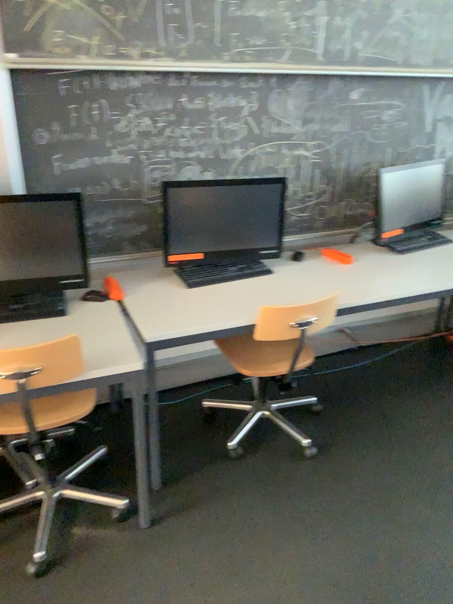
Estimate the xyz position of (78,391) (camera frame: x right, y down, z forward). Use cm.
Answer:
(-50, 33, 171)

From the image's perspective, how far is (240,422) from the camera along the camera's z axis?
251 centimetres

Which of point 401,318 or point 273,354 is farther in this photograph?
point 401,318

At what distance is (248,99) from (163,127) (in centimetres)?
44

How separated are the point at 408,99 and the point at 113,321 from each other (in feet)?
6.74

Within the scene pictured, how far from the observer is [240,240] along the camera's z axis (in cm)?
238

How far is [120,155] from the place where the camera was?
2293 millimetres

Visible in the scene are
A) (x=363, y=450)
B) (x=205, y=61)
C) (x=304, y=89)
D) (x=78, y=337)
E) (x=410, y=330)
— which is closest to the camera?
(x=78, y=337)

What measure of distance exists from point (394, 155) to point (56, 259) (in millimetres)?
1973

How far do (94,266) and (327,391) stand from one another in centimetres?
143

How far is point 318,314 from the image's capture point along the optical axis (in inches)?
79.5

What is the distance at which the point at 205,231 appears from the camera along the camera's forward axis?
7.56 feet

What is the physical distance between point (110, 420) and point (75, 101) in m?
1.50

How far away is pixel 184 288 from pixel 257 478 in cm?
89

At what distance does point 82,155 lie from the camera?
2.23m

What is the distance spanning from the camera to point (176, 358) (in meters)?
2.97

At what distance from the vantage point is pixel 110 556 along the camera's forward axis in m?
1.79

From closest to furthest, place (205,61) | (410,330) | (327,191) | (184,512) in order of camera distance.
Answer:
(184,512)
(205,61)
(327,191)
(410,330)

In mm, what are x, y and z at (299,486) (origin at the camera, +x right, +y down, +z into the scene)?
(313, 806, 2121)

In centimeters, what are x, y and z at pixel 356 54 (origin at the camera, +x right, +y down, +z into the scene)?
(63, -117, 243)

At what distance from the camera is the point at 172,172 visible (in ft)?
7.94

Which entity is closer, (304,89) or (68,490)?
(68,490)

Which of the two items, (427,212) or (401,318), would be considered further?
(401,318)
